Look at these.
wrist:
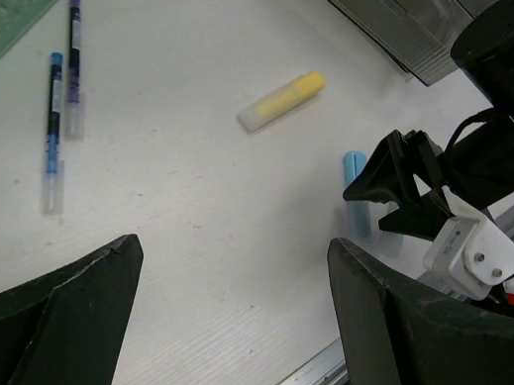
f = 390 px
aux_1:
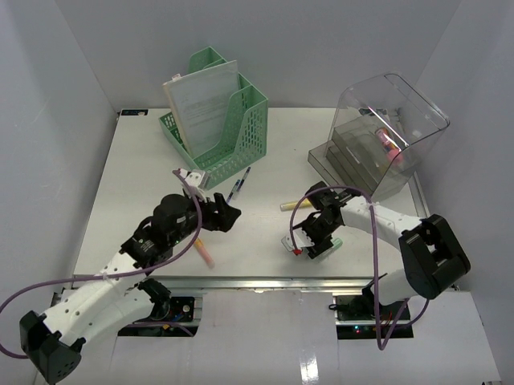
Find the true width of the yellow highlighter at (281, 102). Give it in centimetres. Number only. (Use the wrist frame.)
2.6
